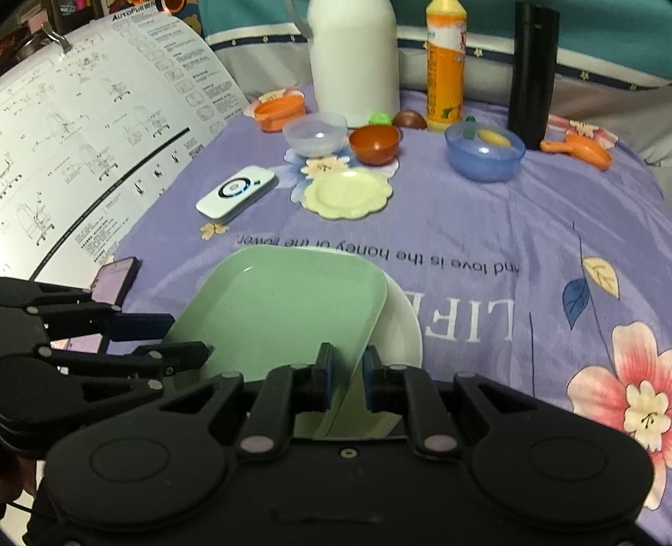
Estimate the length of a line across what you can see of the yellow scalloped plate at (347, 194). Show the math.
Physical size ≈ 10.0 cm
Edges: (304, 193), (392, 193)
Size in pixels = 392 − 304 = 88 px
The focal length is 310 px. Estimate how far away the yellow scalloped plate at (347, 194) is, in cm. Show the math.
Depth = focal length × physical size ÷ size in pixels = 310 × 10.0 ÷ 88 = 35.2 cm
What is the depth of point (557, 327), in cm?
21.1
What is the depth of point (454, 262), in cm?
26.9
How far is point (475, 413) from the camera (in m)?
0.067
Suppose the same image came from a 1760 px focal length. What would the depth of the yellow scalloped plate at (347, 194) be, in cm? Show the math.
Depth = focal length × physical size ÷ size in pixels = 1760 × 10.0 ÷ 88 = 200.0 cm
